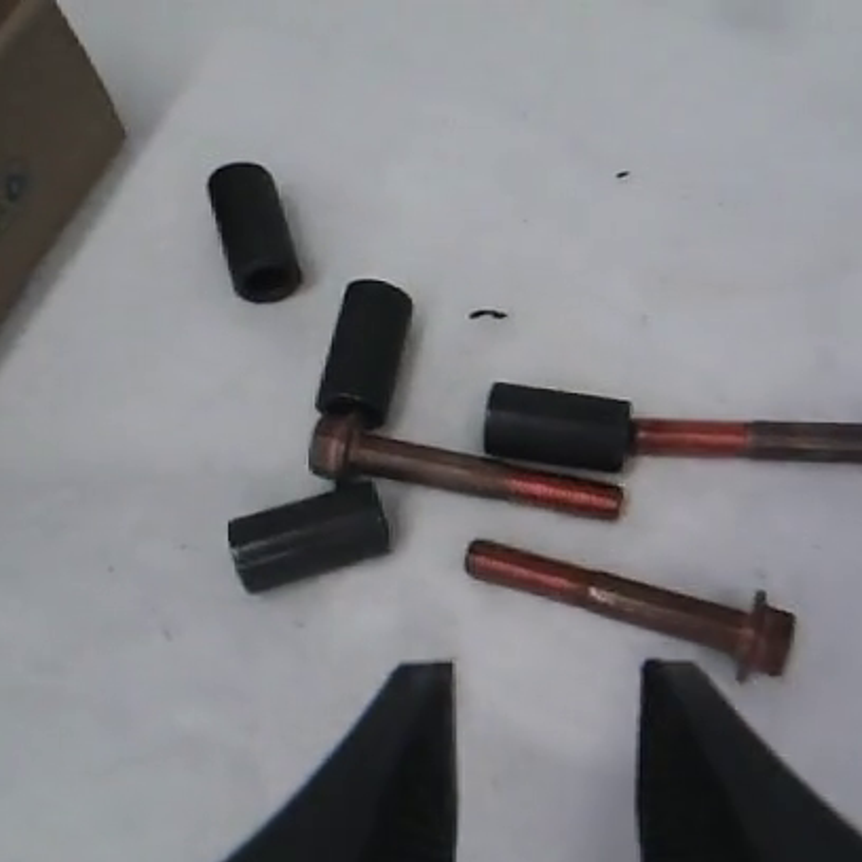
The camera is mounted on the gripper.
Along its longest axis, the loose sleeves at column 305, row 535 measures 3.4 centimeters.
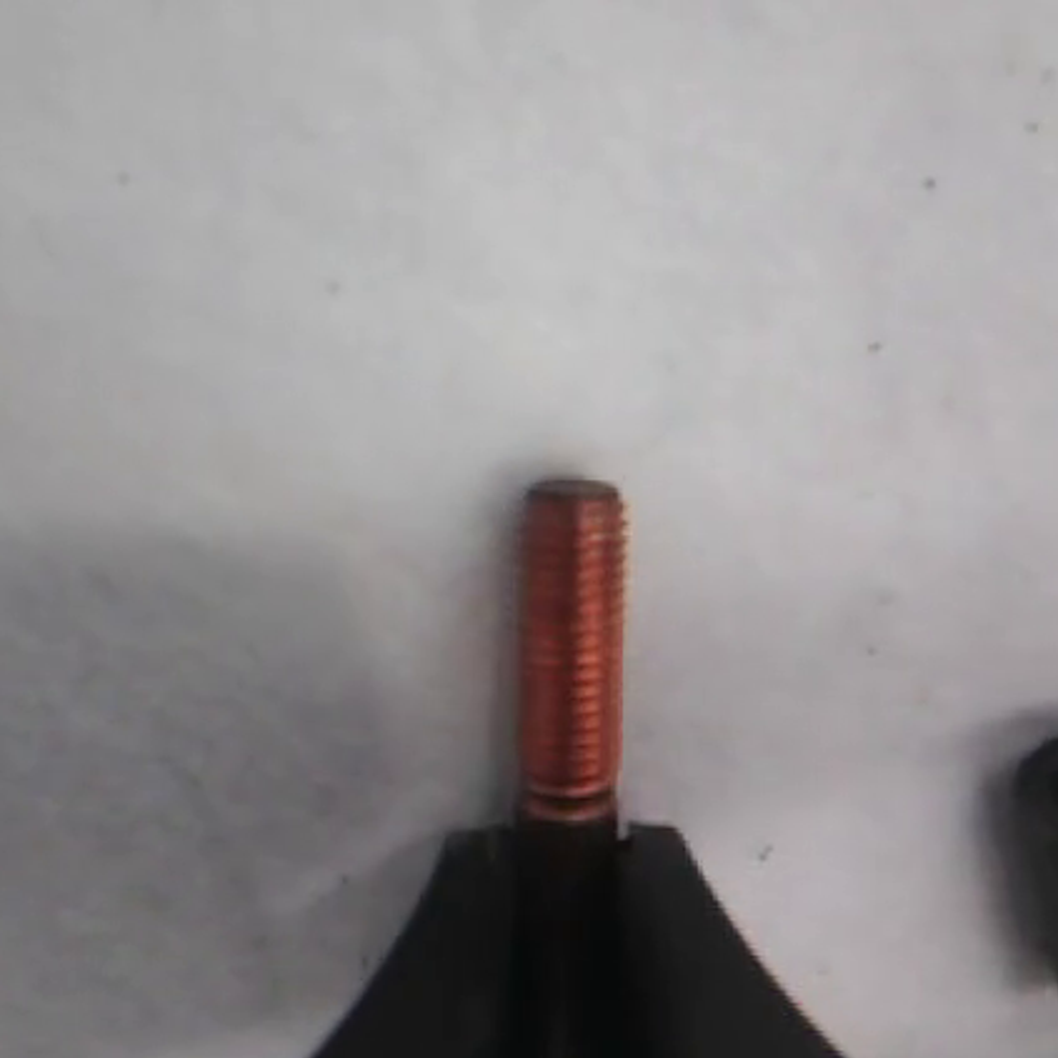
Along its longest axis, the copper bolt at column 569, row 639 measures 3.0 centimeters.
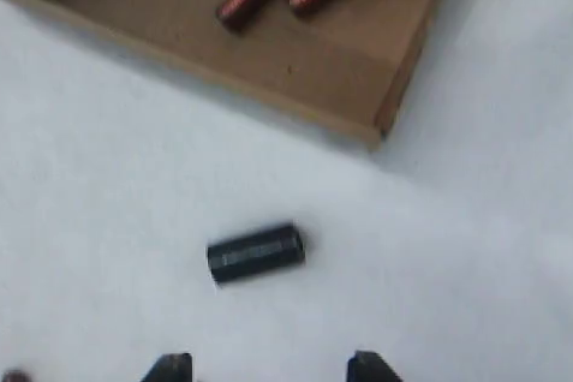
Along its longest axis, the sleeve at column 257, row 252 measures 3.7 centimeters.
